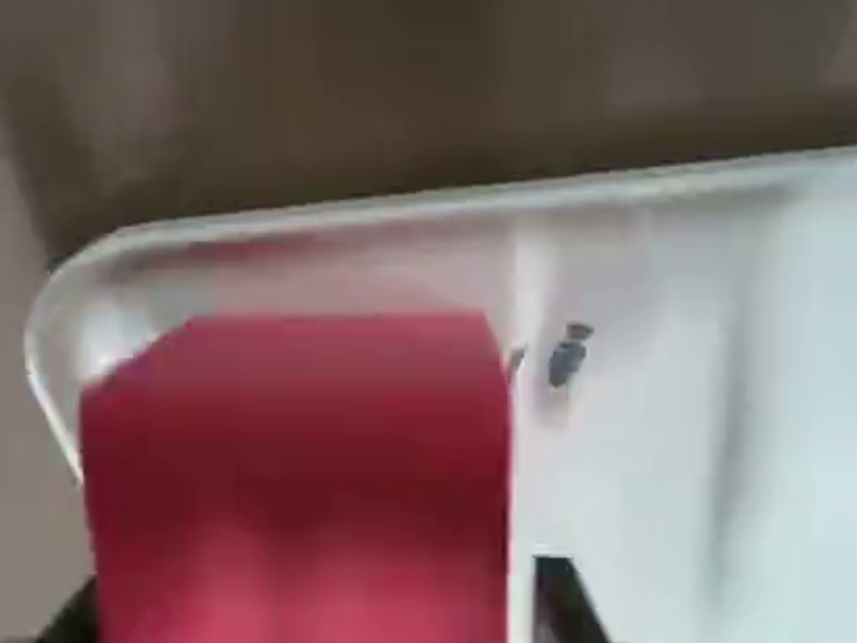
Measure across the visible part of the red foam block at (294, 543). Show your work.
Real size: about 5.8 cm
Edge pixels: (94, 543), (508, 543)
Size in the image = 508 - 94 = 414 px
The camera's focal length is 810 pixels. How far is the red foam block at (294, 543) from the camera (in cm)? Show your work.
Distance = focal length * real size / size in the image = 810 * 5.8 / 414 = 11.3 cm
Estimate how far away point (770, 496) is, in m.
0.188
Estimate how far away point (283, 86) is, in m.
0.141
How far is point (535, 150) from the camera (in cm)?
14.6
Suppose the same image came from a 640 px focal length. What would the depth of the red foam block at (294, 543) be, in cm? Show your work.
Distance = focal length * real size / size in the image = 640 * 5.8 / 414 = 9.0 cm
